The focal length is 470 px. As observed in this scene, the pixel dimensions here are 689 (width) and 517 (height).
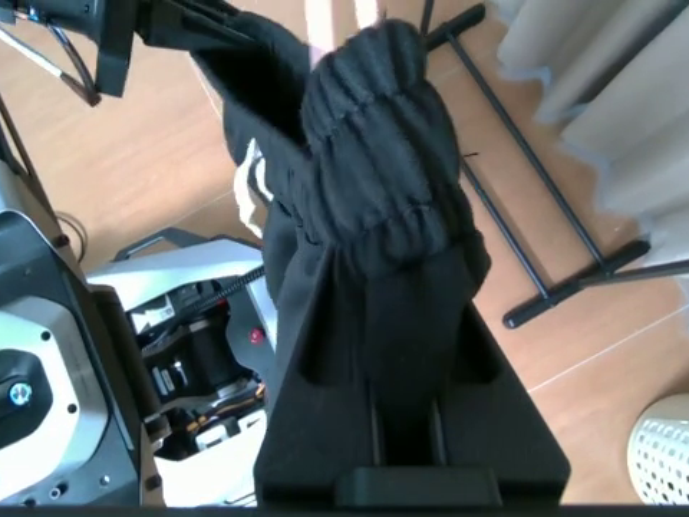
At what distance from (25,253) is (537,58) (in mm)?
1200

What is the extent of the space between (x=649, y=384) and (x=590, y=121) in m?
0.66

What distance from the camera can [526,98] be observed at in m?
1.25

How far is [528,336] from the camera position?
46.56 inches

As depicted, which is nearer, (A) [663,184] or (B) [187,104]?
(A) [663,184]

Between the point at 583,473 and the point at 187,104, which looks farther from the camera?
the point at 187,104

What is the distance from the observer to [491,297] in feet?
3.94

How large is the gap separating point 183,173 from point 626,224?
3.903 feet

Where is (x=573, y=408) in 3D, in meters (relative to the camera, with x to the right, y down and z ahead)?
(0.572, 0.374, 1.155)

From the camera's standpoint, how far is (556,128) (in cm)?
123.5

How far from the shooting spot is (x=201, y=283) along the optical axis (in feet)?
3.32

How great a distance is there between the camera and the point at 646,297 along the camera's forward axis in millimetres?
1175

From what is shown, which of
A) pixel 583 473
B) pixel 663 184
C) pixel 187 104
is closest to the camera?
pixel 663 184

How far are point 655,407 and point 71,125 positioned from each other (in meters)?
1.71

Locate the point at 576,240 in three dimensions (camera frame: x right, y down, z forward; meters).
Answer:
(0.602, -0.047, 1.201)

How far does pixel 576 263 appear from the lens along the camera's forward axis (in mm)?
1194

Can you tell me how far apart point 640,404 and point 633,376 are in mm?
67

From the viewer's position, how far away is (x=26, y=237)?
15.72 inches

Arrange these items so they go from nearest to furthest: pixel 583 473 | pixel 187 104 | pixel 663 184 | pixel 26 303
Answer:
pixel 26 303
pixel 663 184
pixel 583 473
pixel 187 104

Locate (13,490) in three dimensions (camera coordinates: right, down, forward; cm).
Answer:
(-26.1, 18.3, 36.4)

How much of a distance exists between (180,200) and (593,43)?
1057 mm

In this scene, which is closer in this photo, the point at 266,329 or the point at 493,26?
the point at 266,329

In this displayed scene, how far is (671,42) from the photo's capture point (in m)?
0.75
